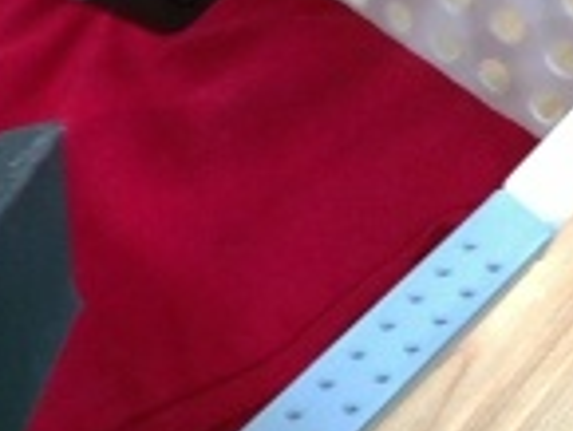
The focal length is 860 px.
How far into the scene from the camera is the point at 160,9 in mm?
178

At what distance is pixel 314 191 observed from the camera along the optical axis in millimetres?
190

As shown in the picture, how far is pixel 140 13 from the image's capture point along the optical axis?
0.584 ft

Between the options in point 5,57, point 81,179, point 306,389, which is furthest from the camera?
point 5,57

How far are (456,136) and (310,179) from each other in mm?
38

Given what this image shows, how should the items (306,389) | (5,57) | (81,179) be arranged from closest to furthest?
(306,389) < (81,179) < (5,57)

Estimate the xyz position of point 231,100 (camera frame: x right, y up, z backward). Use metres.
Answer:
(-0.013, 0.027, -0.203)

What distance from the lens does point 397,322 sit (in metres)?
0.120

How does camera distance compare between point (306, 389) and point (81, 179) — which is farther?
point (81, 179)

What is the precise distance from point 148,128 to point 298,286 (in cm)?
5.1

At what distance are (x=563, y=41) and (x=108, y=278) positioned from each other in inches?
4.28

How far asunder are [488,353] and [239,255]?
0.226 feet

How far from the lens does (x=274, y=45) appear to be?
0.212 meters

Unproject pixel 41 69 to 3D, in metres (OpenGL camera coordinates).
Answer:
(-0.060, 0.036, -0.209)

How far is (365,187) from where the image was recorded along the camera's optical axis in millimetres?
191

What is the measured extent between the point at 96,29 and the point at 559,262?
0.132 metres

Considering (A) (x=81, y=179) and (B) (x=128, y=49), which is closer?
(A) (x=81, y=179)

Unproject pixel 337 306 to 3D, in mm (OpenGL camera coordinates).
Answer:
(10, -18, -177)

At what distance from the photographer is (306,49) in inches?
8.36

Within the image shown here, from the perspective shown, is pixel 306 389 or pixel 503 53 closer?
pixel 306 389

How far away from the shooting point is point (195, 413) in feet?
0.523

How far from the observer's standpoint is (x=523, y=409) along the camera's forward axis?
200 mm

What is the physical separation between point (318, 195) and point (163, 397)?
5.7 cm
